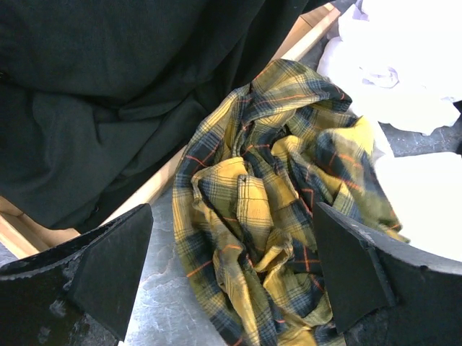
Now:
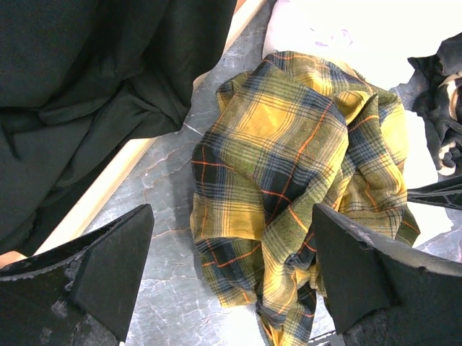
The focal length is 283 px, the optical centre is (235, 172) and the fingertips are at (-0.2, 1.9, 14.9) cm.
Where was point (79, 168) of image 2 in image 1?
[144, 160]
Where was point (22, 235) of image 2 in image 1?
[85, 214]
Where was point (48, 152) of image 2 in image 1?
[122, 142]
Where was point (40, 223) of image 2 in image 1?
[100, 207]
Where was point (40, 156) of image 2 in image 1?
[115, 145]
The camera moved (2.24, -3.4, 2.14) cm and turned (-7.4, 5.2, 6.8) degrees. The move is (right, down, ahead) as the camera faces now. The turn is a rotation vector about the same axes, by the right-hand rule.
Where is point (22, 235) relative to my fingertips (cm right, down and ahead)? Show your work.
Same point in image 1: (85, 214)
Lens distortion: small
Corrected for the turn = (85, 214) rotated by (7.4, -5.2, -6.8) degrees = (57, 198)
Parallax in y = 198 - 235 = -37 px
Pixels from centre = 198 - 172 = 26 px
Depth = (focal length * move down - pixels from centre * move ahead) / parallax = (283 * (-3.4) - 26 * 2.14) / (-37) = (-962.2 - 55.64) / (-37) = -1017.84 / (-37) = 27.5 cm
Right of the camera: about -21.0 cm
Down from the camera: about 6.2 cm
From the fingertips = (right, down, depth) - fingertips = (-21.0, 6.2, 27.5) - (-0.2, 1.9, 14.9) = (-20.8, 4.3, 12.6) cm
If I closed now, would that point be between the fingertips? no
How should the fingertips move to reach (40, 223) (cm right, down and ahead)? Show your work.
Same point in image 1: (100, 207)
Lens distortion: small
Corrected for the turn = (100, 207) rotated by (7.4, -5.2, -6.8) degrees = (72, 189)
Parallax in y = 189 - 223 = -34 px
Pixels from centre = 189 - 172 = 17 px
Depth = (focal length * move down - pixels from centre * move ahead) / parallax = (283 * (-3.4) - 17 * 2.14) / (-34) = (-962.2 - 36.38) / (-34) = -998.58 / (-34) = 29.4 cm
Right of the camera: about -20.6 cm
Down from the camera: about 5.4 cm
From the fingertips = (right, down, depth) - fingertips = (-20.6, 5.4, 29.4) - (-0.2, 1.9, 14.9) = (-20.4, 3.5, 14.5) cm
If I closed now, would that point be between the fingertips? no
